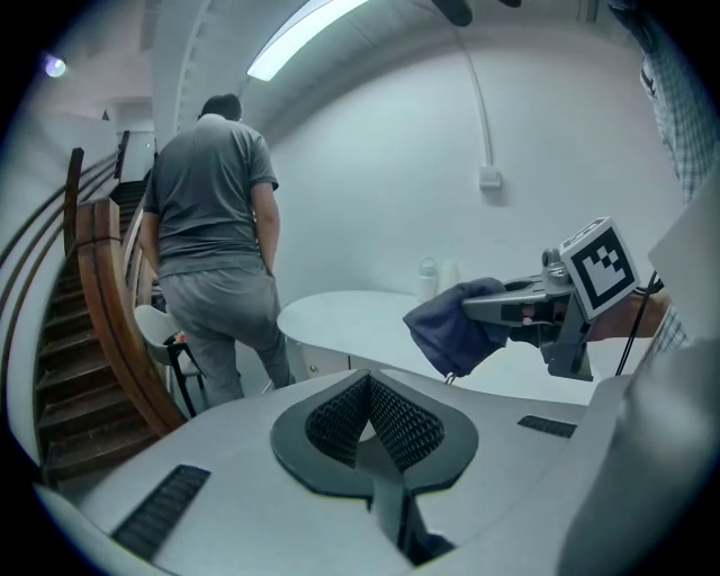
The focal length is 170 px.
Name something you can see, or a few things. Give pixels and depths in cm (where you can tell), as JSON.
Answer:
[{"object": "cloth", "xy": [450, 322], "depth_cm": 20.6}, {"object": "wooden staircase", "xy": [92, 339]}]

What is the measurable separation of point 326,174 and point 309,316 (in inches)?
40.58

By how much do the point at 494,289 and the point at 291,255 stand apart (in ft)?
5.446

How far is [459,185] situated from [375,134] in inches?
23.28

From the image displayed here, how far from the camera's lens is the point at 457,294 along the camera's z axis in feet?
0.676

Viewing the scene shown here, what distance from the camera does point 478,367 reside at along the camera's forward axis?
351 mm

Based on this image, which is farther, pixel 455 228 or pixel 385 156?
pixel 385 156

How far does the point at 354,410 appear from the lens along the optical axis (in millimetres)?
86

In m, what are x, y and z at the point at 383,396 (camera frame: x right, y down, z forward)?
(0.011, 0.062, 0.087)

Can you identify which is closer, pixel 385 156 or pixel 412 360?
pixel 412 360

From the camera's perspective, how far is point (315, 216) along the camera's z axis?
124.2cm

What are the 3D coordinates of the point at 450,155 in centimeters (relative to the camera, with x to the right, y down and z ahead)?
(39.1, -59.8, 60.7)

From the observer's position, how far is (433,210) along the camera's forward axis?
28.55 inches

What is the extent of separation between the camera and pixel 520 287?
17.8 centimetres

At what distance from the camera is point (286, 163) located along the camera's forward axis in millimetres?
1375

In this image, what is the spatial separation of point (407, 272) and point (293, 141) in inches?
65.03

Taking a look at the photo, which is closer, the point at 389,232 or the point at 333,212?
the point at 389,232

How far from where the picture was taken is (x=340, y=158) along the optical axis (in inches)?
38.62
